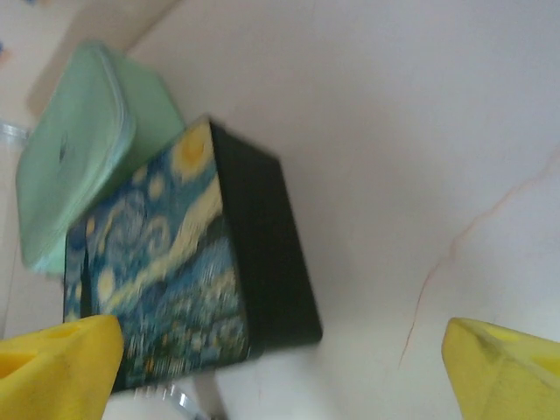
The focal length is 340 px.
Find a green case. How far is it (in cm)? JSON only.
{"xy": [111, 115], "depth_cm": 35.5}
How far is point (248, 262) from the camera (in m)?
0.22
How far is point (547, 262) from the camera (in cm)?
18.3
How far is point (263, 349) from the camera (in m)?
0.20
